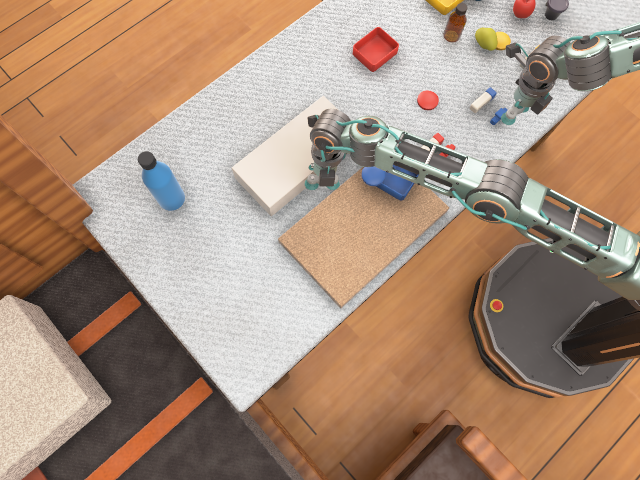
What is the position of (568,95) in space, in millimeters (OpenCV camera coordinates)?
(663, -385, 1428)

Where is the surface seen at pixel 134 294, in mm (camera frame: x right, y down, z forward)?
(-495, 145, 1427)

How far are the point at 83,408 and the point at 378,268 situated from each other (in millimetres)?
740

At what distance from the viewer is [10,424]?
1.171m

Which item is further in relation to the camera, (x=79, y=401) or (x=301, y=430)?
(x=301, y=430)

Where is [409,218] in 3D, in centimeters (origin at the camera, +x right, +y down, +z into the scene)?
(21.4, -5.2, 128.3)

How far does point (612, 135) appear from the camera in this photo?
241.3 cm

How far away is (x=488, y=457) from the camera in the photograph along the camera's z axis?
4.277ft

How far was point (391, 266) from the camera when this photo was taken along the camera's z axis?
1.274 metres

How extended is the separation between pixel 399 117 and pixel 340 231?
1.194 ft

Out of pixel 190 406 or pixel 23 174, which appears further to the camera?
pixel 190 406

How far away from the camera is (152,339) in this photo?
139.1 cm

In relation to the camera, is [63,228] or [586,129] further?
[586,129]

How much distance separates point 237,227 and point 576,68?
79.2 cm

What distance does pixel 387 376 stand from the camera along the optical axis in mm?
2070

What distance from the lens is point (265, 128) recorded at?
54.52 inches

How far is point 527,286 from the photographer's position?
192.7 centimetres

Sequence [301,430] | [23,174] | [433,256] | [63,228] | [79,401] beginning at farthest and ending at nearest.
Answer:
[433,256] → [301,430] → [63,228] → [79,401] → [23,174]

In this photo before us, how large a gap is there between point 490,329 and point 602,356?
1.181ft

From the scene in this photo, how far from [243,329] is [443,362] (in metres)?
1.122

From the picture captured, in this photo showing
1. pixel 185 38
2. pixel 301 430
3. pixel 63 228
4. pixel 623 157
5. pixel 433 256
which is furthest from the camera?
pixel 185 38

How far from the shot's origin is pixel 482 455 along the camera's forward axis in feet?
4.281

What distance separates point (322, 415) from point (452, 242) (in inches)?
34.61
